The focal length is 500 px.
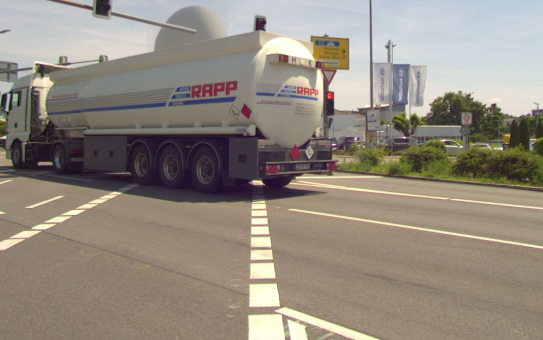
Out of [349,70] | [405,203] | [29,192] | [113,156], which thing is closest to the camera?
[349,70]

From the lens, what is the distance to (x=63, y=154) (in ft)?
53.2

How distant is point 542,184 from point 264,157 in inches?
328

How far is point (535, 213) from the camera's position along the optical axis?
10.00m

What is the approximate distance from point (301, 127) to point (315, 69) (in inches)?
47.2

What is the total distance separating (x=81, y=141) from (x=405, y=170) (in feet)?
37.2

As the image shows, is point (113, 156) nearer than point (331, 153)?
No

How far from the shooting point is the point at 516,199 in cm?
1285

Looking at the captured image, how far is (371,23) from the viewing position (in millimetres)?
21727

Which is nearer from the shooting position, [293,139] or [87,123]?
[293,139]

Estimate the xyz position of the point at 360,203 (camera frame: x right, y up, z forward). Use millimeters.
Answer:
(1942, -709, 11047)

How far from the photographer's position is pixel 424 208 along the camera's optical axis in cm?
1032

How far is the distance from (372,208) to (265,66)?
139 inches

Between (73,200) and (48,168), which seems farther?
(48,168)

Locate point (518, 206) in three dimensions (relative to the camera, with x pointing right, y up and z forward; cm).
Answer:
(551, -78, 1128)

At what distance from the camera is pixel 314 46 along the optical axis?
10.2 metres

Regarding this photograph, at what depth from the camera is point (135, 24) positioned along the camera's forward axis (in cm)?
1743

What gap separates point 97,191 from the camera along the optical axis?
513 inches

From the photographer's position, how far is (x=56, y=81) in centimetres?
1821

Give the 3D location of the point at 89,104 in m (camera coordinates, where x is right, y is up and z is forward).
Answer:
(-5.55, 1.95, 15.20)

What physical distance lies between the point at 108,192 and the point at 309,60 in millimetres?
6389

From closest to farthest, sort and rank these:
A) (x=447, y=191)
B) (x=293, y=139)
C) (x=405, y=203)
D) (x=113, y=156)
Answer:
1. (x=293, y=139)
2. (x=405, y=203)
3. (x=113, y=156)
4. (x=447, y=191)

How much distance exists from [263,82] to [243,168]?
1.73 meters
